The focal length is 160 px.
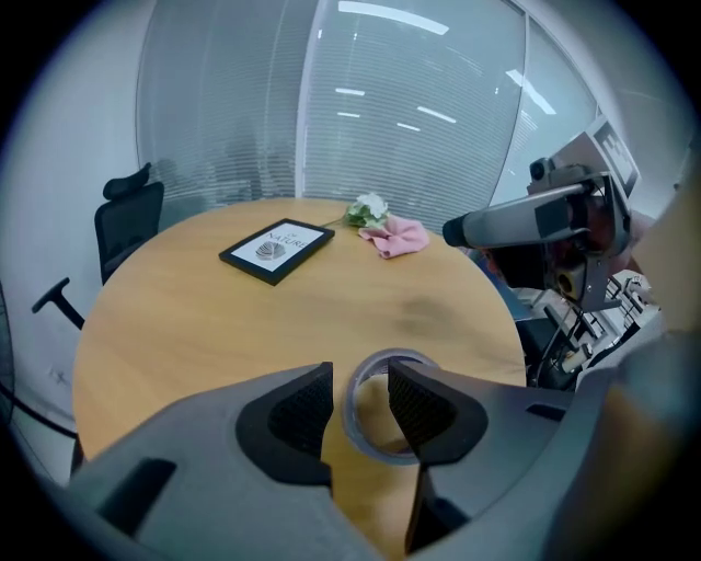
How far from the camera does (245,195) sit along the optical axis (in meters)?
0.70

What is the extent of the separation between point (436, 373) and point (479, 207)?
1.12 meters

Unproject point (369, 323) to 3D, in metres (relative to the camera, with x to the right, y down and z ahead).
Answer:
(0.021, 0.057, 0.215)

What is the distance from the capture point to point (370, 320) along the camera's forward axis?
220 mm

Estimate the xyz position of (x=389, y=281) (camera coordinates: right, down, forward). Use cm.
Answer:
(6.4, 0.0, 29.6)

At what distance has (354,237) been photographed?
42.3cm

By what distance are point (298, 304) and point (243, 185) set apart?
0.82 m

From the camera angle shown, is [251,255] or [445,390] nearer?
[445,390]

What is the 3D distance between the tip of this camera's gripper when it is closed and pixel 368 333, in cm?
9.5

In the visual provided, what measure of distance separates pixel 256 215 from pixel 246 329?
1.431ft

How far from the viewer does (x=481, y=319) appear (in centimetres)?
24.9

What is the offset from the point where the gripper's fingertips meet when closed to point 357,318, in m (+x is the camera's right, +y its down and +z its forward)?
(-0.003, -0.003, 0.111)

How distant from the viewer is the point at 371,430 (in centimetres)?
11.8

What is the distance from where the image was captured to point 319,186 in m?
0.71

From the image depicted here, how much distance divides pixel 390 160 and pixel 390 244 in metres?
0.54

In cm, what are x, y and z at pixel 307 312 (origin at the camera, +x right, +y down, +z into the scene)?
(-6.2, 4.3, 21.4)

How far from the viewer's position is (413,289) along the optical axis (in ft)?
0.94

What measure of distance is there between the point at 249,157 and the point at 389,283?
85.3cm

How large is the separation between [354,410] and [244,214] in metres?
0.61

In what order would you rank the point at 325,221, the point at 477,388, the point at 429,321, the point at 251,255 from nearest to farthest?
the point at 477,388
the point at 429,321
the point at 251,255
the point at 325,221

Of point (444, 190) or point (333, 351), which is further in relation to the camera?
point (444, 190)

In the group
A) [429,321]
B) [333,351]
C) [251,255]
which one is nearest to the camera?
[333,351]

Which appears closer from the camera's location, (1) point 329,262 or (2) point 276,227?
(1) point 329,262

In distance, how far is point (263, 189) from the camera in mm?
690

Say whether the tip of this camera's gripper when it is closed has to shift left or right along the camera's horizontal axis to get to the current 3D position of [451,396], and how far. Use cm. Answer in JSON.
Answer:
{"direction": "right", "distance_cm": 3.3}

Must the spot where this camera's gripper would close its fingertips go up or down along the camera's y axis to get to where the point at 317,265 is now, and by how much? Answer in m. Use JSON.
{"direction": "up", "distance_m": 0.081}

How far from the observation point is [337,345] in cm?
18.4
